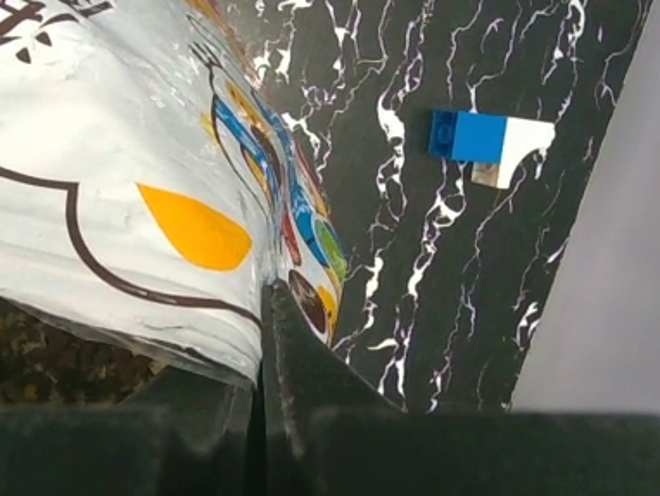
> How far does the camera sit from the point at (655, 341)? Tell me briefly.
The point at (655, 341) sits 497 mm from the camera.
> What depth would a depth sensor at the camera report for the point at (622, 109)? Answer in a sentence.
Seen from the camera, the point at (622, 109) lies at a depth of 537 mm.
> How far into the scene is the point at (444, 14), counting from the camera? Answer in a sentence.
The camera is separated from the point at (444, 14) by 462 mm.
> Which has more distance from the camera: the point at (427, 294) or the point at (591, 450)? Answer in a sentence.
Between the point at (591, 450) and the point at (427, 294), the one lying at greater depth is the point at (427, 294).
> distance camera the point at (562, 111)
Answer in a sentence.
The point at (562, 111) has a depth from the camera of 517 mm.
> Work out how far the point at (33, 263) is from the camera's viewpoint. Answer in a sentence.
Seen from the camera, the point at (33, 263) lies at a depth of 100 mm.
